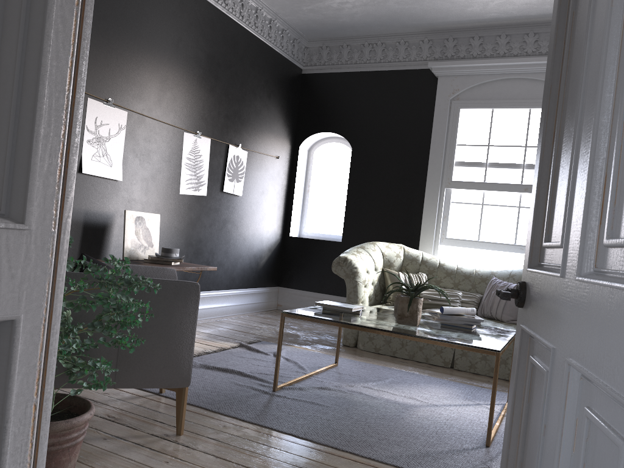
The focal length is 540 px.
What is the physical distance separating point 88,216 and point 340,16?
408 cm

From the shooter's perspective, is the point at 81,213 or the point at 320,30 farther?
the point at 320,30

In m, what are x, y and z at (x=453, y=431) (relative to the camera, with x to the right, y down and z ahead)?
(0.86, 1.14, 3.31)

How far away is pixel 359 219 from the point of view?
7416mm

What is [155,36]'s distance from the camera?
17.2 feet

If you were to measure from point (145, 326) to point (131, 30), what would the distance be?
3.41 metres

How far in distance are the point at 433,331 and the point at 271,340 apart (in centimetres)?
237

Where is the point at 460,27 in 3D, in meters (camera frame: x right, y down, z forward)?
(1.85, -2.71, 6.73)

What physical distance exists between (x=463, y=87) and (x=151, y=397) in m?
5.31

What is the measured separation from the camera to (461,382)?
15.2 ft

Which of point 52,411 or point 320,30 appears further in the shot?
point 320,30

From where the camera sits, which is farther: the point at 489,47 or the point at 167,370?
the point at 489,47

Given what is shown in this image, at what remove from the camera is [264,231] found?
7.43 m

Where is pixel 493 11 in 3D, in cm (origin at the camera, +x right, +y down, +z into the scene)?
(209, -268, 622)

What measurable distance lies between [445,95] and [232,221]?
3110 millimetres

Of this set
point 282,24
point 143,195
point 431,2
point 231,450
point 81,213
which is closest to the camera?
point 231,450

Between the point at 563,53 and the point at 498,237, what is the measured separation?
532 cm

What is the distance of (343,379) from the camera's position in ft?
13.9

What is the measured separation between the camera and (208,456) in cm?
257

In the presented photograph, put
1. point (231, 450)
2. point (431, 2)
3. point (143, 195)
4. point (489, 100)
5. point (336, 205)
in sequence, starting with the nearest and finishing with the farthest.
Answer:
point (231, 450), point (143, 195), point (431, 2), point (489, 100), point (336, 205)

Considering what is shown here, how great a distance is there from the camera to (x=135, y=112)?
5107mm

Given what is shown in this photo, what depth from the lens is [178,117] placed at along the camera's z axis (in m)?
5.65

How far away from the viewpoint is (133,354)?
2.65 m
